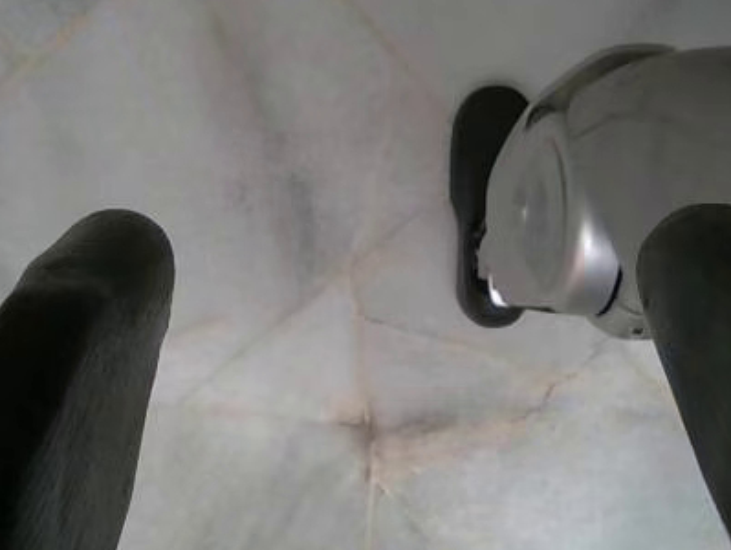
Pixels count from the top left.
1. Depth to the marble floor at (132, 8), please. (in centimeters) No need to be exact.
About 58 centimeters.
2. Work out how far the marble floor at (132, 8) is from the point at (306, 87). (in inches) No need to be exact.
About 6 inches.
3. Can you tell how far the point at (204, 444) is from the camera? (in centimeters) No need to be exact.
About 66 centimeters.
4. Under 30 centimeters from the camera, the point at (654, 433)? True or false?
False.
